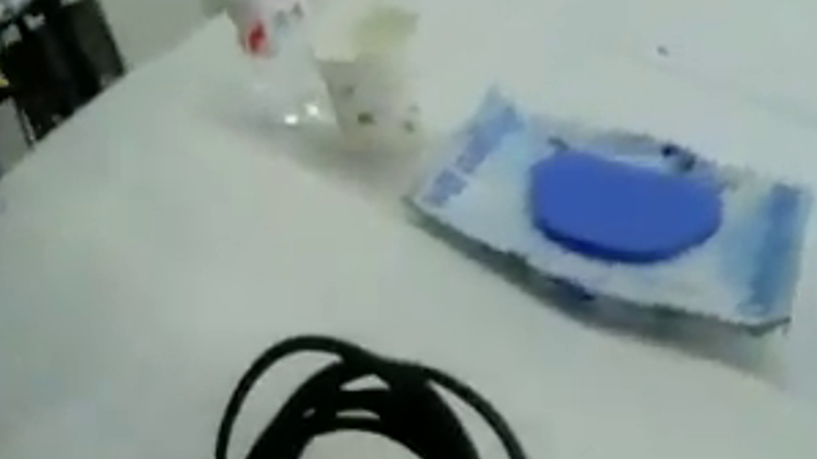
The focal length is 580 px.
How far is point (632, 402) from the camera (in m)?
0.241
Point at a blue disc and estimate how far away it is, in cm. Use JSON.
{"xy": [597, 206], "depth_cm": 30.0}
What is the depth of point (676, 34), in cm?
44.9
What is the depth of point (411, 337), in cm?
27.6
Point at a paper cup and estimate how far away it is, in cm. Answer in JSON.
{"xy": [367, 75], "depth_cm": 31.3}
